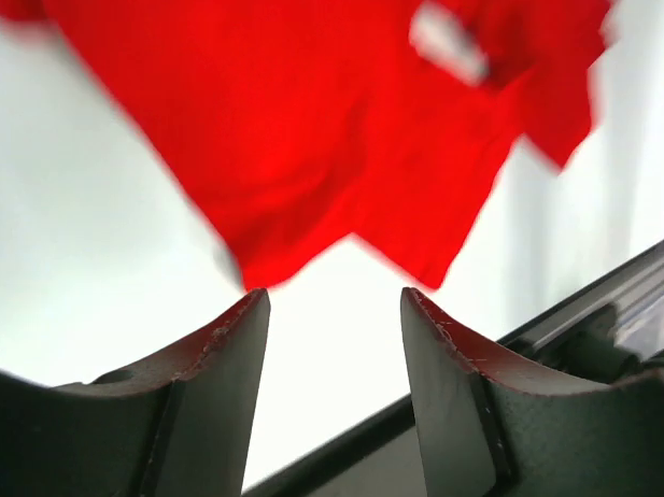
Which of the point at (165, 476) and the point at (615, 176) is at the greater distance from the camera?
point at (615, 176)
Is the point at (322, 331) farther from the camera than the point at (268, 184)? Reply YES or NO.
YES.
does the point at (222, 179) sit closer to the lens than the point at (301, 402) does
Reply YES or NO.
YES.
Can you tell how far the point at (195, 357) is from the camera? In cm, please. No need to be exact. Digits only.
9
